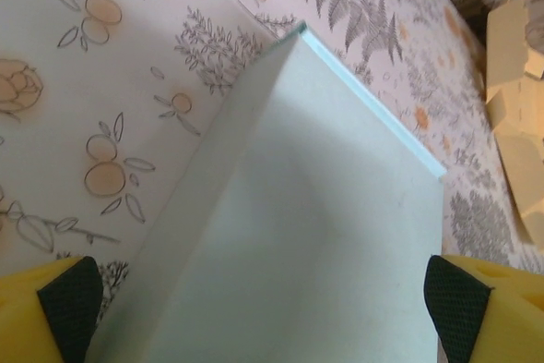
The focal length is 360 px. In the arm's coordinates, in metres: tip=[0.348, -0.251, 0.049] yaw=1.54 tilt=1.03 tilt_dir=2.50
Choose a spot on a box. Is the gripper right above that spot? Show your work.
Box: at (326, 215)
Spot straight below the gripper: (262, 273)
Error right in the picture ≈ 0.021 m
Error up in the picture ≈ 0.016 m
Picture right, in the arm's axes = (cos(yaw), sin(yaw)) = (cos(1.54), sin(1.54)) = (0.031, 1.000)
Picture up, in the arm's axes = (-sin(yaw), cos(yaw)) = (-1.000, 0.031)
Move = error right × picture right + error up × picture up = 0.021 × (0.031, 1.000) + 0.016 × (-1.000, 0.031) = (-0.015, 0.021) m
New position = tip + move = (0.348, -0.251) + (-0.015, 0.021) = (0.333, -0.230) m
Distance to move = √((-0.015)² + 0.021²) = 0.026 m
Lined up (within 0.02 m)? 0.026 ≥ 0.02, so no
